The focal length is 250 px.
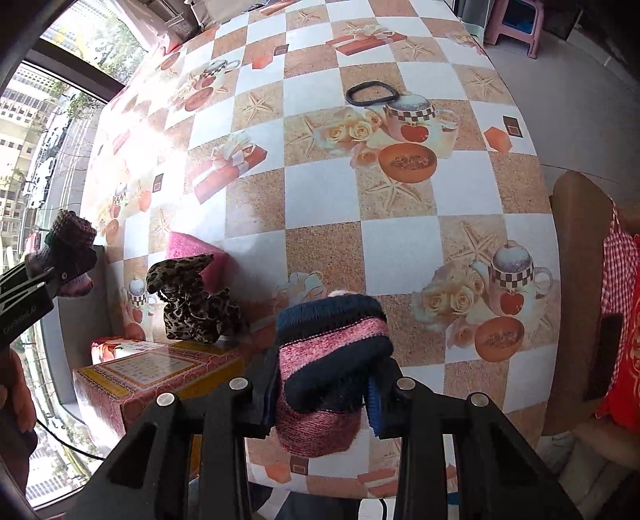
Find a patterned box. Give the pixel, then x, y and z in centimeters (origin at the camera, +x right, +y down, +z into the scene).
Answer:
[132, 380], at (-11.5, 6.5, 10.6)

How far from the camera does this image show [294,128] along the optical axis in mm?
218

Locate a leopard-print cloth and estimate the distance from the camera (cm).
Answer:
(192, 300), 17.5 cm

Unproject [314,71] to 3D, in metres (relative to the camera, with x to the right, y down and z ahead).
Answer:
(-0.010, -0.234, 0.215)

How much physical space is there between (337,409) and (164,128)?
40.6 centimetres

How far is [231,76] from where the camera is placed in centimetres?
24.2

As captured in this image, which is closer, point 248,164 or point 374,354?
point 374,354

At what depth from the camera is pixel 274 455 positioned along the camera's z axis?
0.21 m

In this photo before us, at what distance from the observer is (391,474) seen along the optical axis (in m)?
0.18

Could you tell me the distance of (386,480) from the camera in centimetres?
18.0

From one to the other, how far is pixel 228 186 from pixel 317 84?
15.0 cm

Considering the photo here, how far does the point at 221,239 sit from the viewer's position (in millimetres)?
232

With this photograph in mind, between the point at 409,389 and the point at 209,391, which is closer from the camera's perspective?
the point at 409,389

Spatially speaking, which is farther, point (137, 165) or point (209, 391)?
point (137, 165)

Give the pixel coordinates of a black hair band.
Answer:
(372, 94)

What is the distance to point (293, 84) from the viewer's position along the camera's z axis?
0.722 ft

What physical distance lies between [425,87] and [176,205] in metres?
0.31

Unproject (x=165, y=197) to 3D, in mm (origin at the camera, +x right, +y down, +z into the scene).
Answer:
(-198, -96, 255)

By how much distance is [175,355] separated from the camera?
16.7 cm

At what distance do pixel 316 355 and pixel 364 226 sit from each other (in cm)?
14.1
